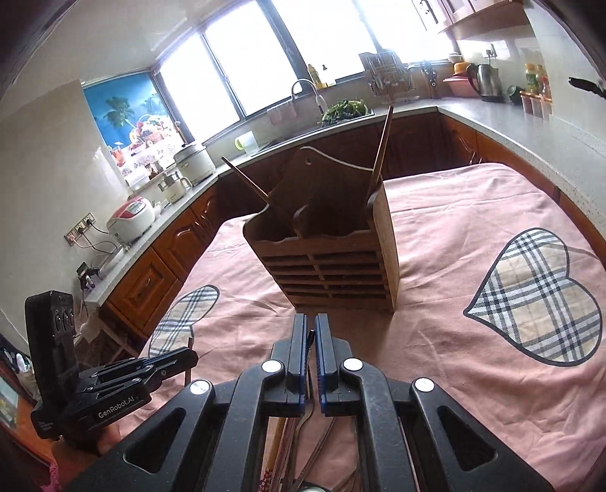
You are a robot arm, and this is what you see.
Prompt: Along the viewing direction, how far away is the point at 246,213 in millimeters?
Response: Roughly 1602 mm.

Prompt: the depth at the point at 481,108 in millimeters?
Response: Roughly 636 mm.

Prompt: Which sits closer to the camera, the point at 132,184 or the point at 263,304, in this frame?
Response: The point at 263,304.

